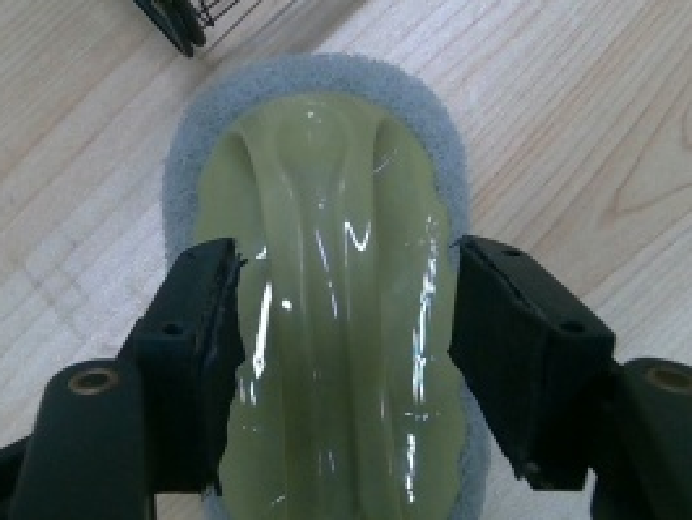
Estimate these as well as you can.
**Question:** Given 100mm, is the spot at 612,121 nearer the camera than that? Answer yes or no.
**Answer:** no

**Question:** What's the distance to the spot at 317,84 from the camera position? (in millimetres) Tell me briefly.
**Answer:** The spot at 317,84 has a depth from the camera of 153mm.

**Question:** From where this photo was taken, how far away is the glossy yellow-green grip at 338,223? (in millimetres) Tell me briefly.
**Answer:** In this image, the depth of the glossy yellow-green grip at 338,223 is roughly 121mm.

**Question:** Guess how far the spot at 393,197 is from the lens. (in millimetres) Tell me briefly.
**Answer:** The z-distance from the camera to the spot at 393,197 is 119mm.

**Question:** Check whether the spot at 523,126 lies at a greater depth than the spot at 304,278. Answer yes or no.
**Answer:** yes

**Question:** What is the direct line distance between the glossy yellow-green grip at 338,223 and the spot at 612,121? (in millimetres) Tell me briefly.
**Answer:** The straight-line distance between the glossy yellow-green grip at 338,223 and the spot at 612,121 is 96mm.

